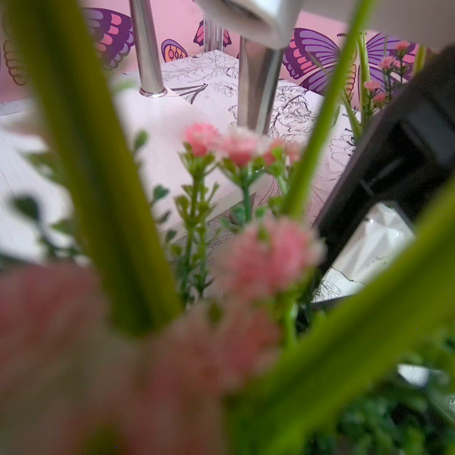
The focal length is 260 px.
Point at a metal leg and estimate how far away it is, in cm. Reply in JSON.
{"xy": [259, 63], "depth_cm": 17.0}
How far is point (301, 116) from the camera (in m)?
0.455
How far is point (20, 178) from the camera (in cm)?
18.3
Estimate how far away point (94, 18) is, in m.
0.421
